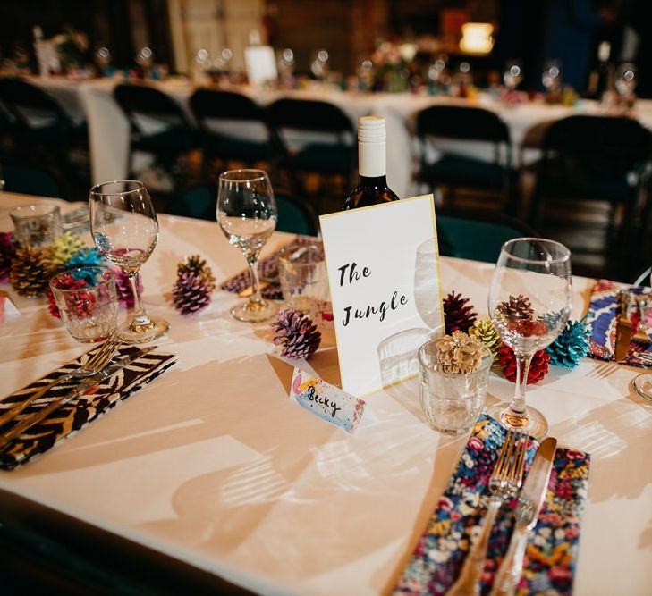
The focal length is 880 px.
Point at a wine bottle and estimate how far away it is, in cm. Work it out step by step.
Pixel: (370, 166)
Opposite edges: (368, 205), (373, 116)
Span in the image = √((373 − 368)² + (205 − 116)²) = 89 px
Physical span ≈ 10.3 cm
Depth = focal length × physical span ÷ span in the image = 880 × 10.3 ÷ 89 = 101.8 cm
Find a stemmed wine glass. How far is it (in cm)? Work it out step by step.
Pixel: (529, 314)
Opposite edges: (518, 429), (536, 238)
Span in the image = √((536 − 518)² + (429 − 238)²) = 192 px
Physical span ≈ 21.0 cm
Depth = focal length × physical span ÷ span in the image = 880 × 21.0 ÷ 192 = 96.2 cm
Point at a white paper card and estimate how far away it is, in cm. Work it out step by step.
Pixel: (382, 289)
Opposite edges: (375, 390), (391, 202)
Span in the image = √((391 − 375)² + (390 − 202)²) = 189 px
Physical span ≈ 21.8 cm
Depth = focal length × physical span ÷ span in the image = 880 × 21.8 ÷ 189 = 101.5 cm
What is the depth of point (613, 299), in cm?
122.5
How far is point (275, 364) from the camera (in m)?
1.098
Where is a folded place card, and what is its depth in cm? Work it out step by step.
Pixel: (326, 400)
Opposite edges: (292, 380), (359, 421)
Span in the image = √((359 − 292)² + (421 − 380)²) = 79 px
Physical span ≈ 8.7 cm
Depth = focal length × physical span ÷ span in the image = 880 × 8.7 ÷ 79 = 96.9 cm
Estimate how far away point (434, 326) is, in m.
1.064
